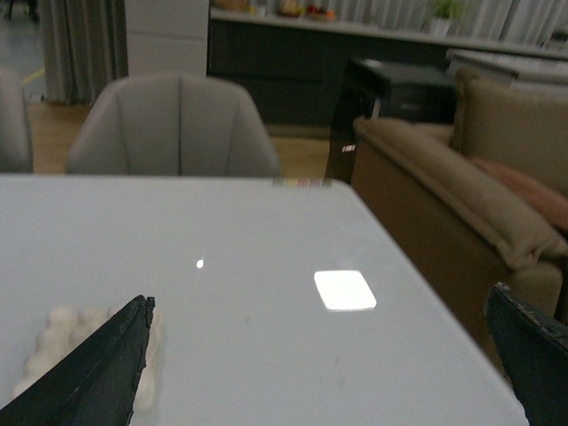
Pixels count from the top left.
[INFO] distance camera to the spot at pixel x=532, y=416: 8.7cm.
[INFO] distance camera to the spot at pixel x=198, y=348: 46.9cm.
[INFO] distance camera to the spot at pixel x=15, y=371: 40.0cm.
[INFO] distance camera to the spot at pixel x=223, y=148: 98.0cm.
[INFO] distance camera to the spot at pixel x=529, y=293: 106.9cm.
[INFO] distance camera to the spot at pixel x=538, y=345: 8.3cm.
